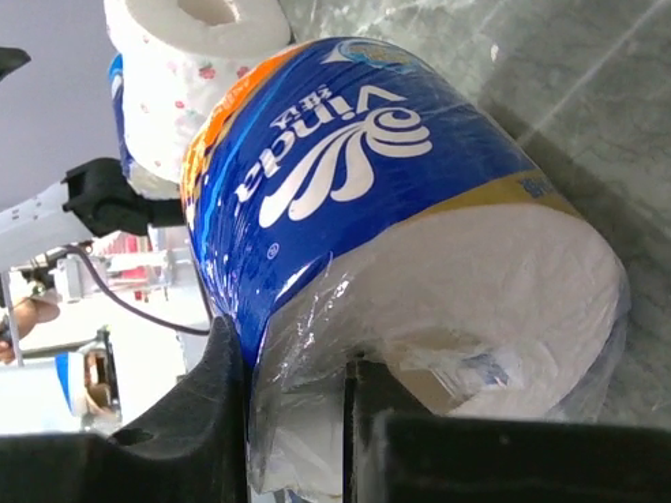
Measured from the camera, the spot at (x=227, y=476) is 3.1 in away.
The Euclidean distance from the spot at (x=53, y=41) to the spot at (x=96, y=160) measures 19.5 in.
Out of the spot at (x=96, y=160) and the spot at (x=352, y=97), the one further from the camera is the spot at (x=96, y=160).
